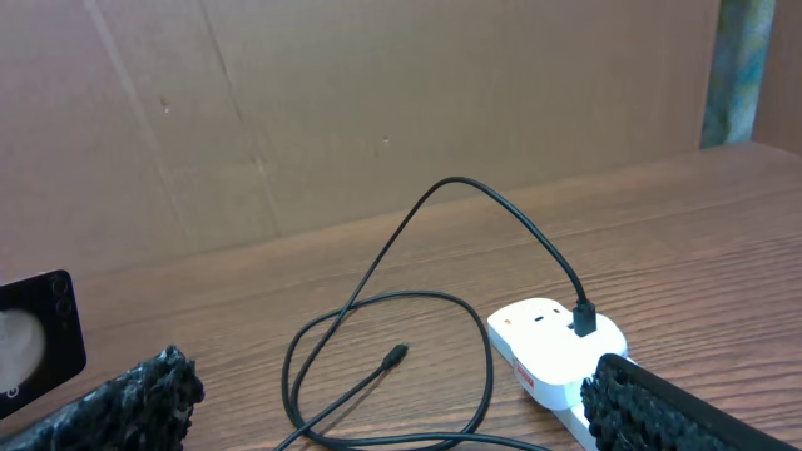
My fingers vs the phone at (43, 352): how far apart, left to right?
Probably 20.9 cm left.
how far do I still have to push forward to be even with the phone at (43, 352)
About 11.1 cm.
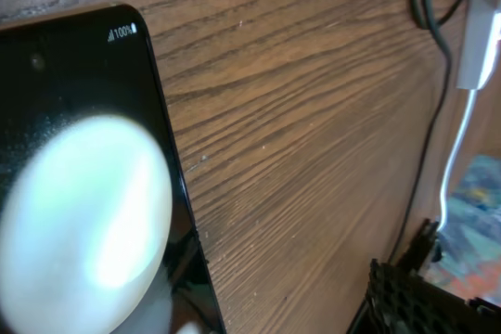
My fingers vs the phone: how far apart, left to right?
Probably 4.1 cm left.
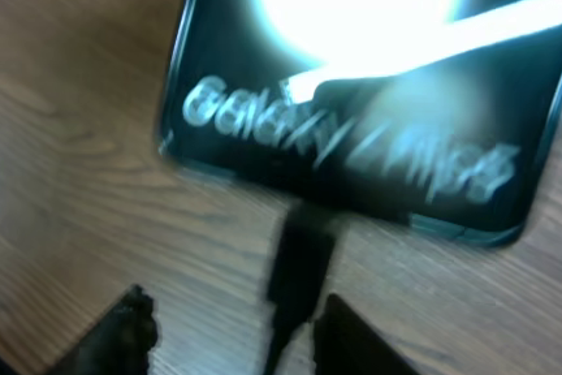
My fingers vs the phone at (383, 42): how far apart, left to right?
Probably 2.4 cm right.
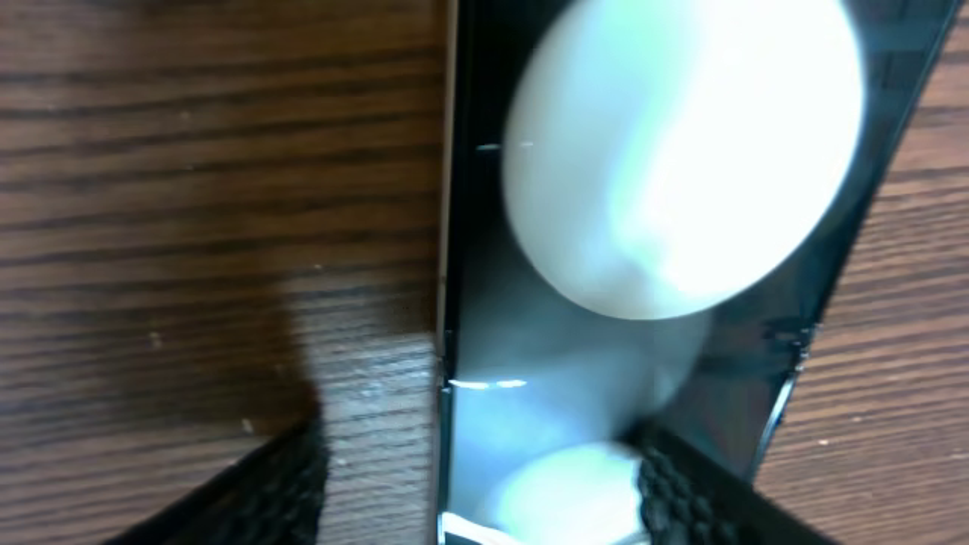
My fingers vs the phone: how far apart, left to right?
Probably 1.5 cm right.
